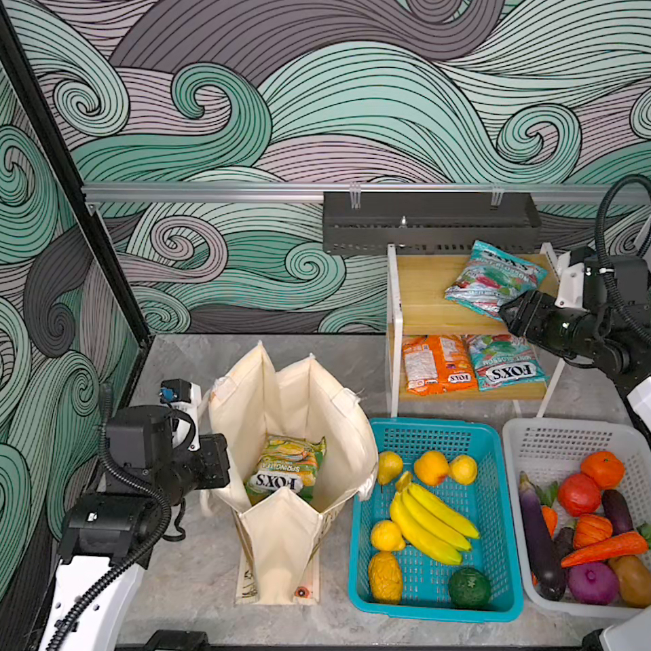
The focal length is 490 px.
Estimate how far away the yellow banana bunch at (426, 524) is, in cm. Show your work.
True size: about 9.4 cm
Endpoints: (409, 544), (443, 504)
Size in the image = sqrt((443 - 409)^2 + (544 - 504)^2) = 52 px
Depth = focal length * true size / size in the image = 490 * 9.4 / 52 = 88.6 cm
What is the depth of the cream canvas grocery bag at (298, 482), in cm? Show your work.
True size: about 41.9 cm
Endpoints: (283, 359), (312, 604)
Size in the image = sqrt((312 - 283)^2 + (604 - 359)^2) = 247 px
Depth = focal length * true size / size in the image = 490 * 41.9 / 247 = 83.1 cm
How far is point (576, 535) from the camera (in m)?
0.863
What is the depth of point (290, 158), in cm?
94.3
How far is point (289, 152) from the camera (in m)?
0.929
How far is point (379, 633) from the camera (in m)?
0.803
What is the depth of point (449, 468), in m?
0.947
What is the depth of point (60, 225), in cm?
94.2
